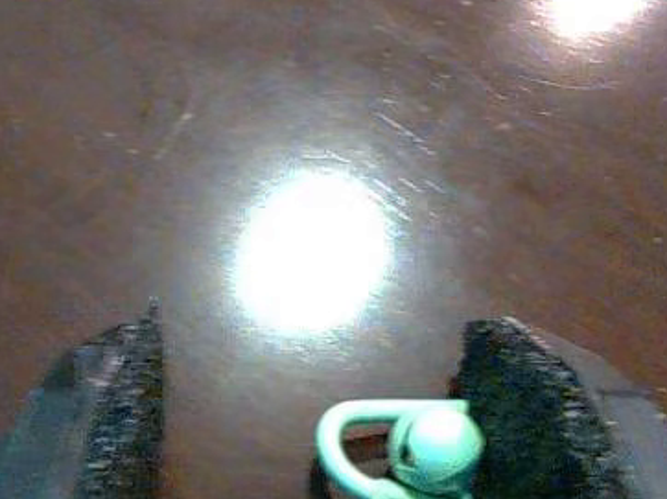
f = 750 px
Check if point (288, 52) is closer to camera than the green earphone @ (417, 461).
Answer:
No.
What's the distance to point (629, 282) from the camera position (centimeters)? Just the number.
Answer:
13.2
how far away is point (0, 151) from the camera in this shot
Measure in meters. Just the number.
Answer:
0.132
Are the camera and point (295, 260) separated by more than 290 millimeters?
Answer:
No.
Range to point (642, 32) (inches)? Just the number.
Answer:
6.6
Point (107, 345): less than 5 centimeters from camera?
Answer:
No.
